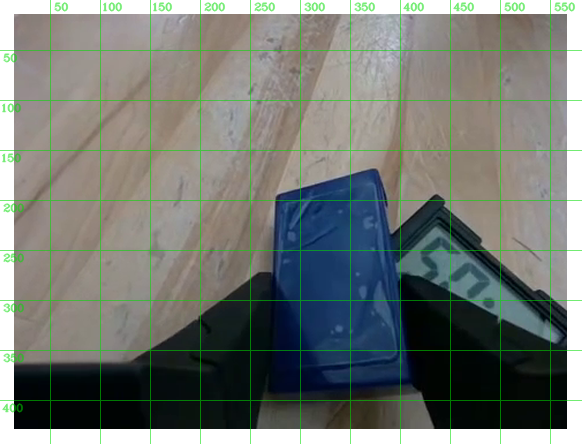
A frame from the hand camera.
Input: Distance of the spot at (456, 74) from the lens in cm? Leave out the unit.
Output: 21.3
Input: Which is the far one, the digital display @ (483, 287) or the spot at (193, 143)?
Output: spot at (193, 143)
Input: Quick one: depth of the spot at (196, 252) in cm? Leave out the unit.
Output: 12.0
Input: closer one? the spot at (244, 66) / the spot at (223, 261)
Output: spot at (223, 261)
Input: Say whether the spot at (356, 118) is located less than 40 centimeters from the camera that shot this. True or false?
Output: true
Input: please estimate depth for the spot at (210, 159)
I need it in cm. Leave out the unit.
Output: 14.3
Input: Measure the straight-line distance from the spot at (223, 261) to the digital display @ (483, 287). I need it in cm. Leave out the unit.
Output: 8.4
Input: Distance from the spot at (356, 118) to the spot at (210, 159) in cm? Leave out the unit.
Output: 7.3
